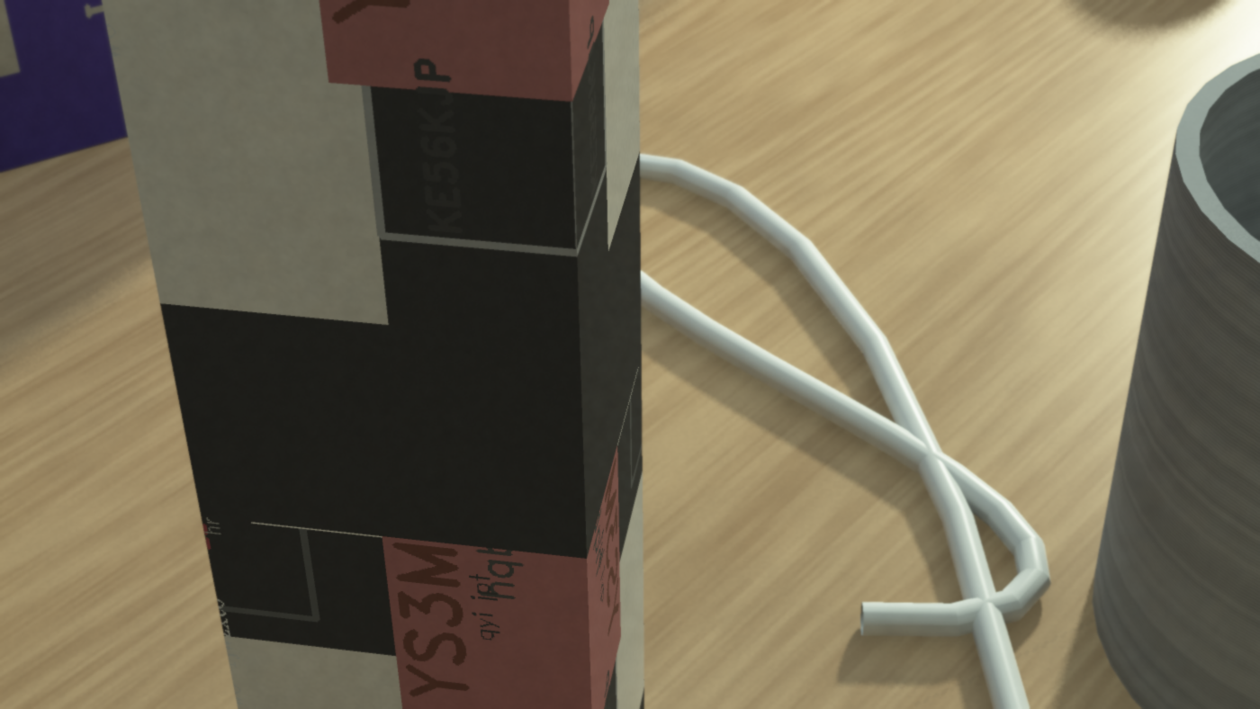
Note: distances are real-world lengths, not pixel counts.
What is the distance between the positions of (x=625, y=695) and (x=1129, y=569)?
7.7 centimetres

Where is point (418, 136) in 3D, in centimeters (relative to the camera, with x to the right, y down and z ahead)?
(-2.0, -2.1, 18.7)

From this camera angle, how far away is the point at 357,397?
208 millimetres

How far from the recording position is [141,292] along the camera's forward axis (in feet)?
1.23

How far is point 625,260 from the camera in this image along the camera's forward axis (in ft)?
0.74

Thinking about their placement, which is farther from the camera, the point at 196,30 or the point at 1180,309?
the point at 1180,309

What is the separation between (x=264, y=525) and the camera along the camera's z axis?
0.22m

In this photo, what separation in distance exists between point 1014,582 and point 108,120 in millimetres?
220

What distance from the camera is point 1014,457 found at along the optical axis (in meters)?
0.33

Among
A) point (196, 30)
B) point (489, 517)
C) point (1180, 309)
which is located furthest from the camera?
point (1180, 309)

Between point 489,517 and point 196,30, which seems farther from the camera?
point 489,517

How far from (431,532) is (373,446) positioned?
13 mm

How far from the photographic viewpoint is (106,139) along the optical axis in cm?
41.7

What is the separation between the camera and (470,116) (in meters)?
0.18

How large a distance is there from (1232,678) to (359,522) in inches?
4.95

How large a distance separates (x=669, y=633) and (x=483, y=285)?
0.387 feet

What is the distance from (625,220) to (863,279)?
160mm

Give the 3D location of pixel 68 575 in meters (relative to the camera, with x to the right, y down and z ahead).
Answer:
(-0.089, 0.035, 0.313)

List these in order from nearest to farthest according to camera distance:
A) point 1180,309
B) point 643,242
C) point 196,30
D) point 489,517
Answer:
point 196,30 < point 489,517 < point 1180,309 < point 643,242

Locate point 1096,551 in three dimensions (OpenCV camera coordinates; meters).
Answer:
(0.075, 0.032, 0.315)

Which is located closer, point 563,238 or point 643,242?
point 563,238

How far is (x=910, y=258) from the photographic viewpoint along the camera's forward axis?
1.249ft

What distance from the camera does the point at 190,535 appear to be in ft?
1.05
